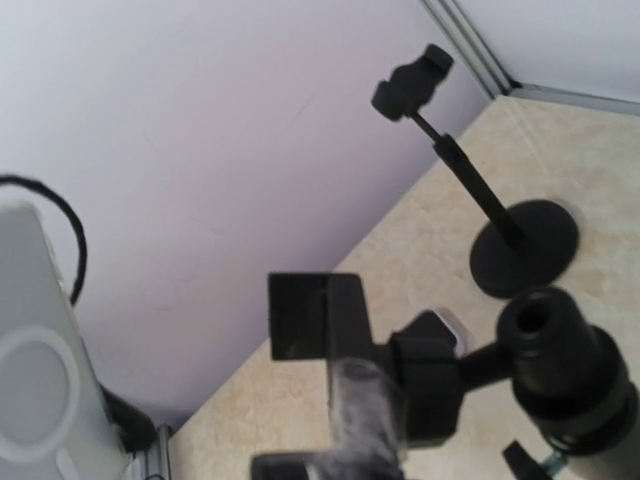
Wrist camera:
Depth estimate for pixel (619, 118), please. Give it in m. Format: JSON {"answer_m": 0.494}
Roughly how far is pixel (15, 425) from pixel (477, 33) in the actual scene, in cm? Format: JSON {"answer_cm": 72.0}
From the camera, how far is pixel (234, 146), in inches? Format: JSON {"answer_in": 26.0}
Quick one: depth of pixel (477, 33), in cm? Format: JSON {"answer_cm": 68.5}
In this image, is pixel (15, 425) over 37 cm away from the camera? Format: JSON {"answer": false}
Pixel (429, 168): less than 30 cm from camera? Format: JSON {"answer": false}
